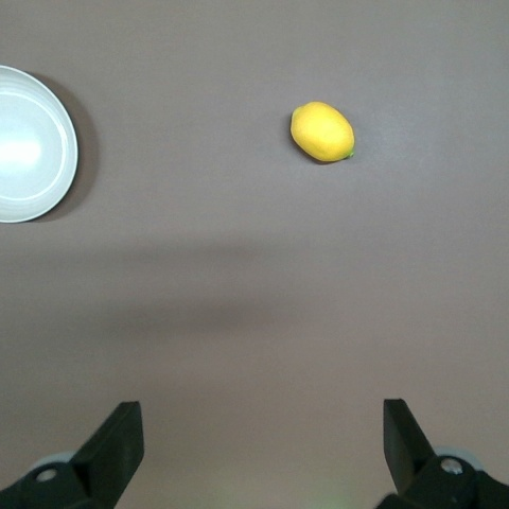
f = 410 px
(1) How far apart, point to point, are the lemon at (x=320, y=129) and the plate at (x=14, y=148)? Tell me briefly.
Solution: About 40.9 cm.
(2) How wide should I open the fingers to get around the lemon at (x=320, y=129)? Tell me briefly.
Solution: 7.8 cm
